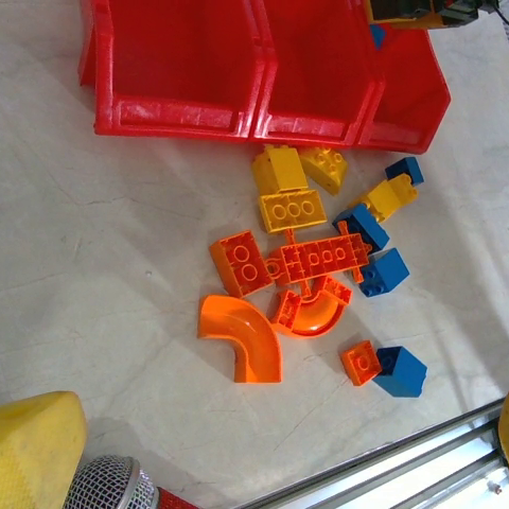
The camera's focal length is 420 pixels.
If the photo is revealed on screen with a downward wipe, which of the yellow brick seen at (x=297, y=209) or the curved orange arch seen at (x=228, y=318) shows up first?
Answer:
the yellow brick
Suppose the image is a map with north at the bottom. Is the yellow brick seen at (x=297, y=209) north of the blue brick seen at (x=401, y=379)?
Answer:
no
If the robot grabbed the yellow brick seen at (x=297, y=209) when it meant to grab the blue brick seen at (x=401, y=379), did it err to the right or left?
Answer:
left
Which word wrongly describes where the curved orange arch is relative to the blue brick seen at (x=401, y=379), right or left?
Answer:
right
